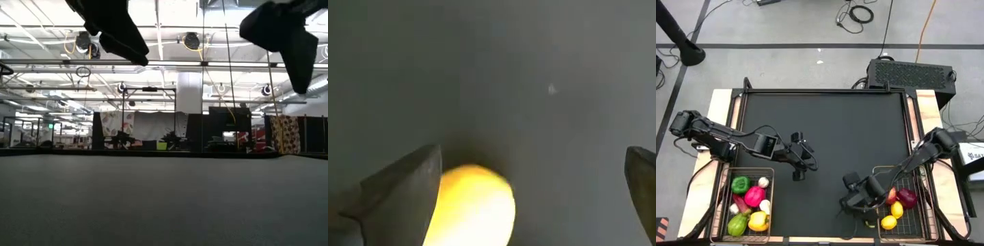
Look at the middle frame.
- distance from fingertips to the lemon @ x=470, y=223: 8 centimeters
